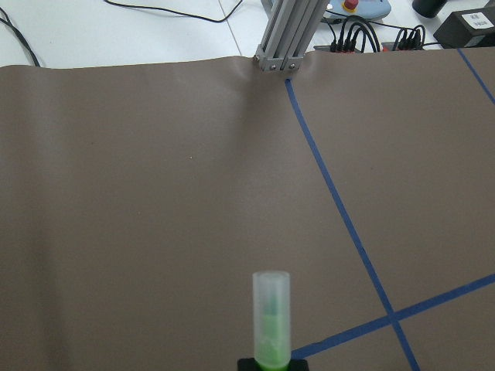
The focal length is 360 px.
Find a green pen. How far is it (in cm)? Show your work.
Location: (271, 325)
Edge pixels: (253, 321), (290, 320)
Size in the image = sqrt((290 - 253)^2 + (321 - 320)^2) = 37 px
Actual size ≈ 1.6 cm
Depth = focal length * actual size / size in the image = 360 * 1.6 / 37 = 15.6 cm
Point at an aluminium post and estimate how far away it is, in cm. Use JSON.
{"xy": [282, 38], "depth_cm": 48.9}
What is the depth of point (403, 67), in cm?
62.6
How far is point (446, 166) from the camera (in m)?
0.54
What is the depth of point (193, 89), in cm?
49.0
